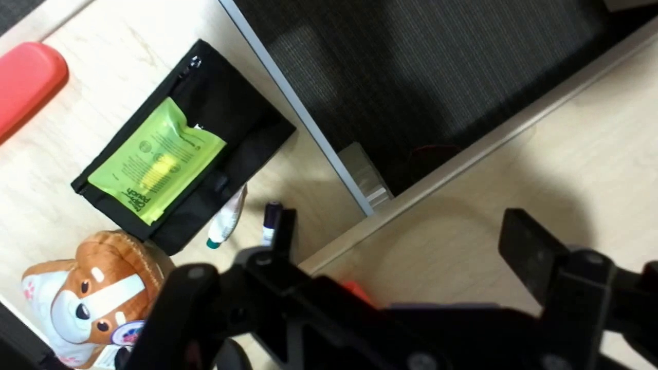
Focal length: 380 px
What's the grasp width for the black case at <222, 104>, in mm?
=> 102
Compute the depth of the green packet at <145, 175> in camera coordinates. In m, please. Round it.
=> 0.31
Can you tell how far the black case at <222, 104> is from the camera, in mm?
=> 307
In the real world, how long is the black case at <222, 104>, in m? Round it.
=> 0.17
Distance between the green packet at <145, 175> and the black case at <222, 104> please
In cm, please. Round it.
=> 9
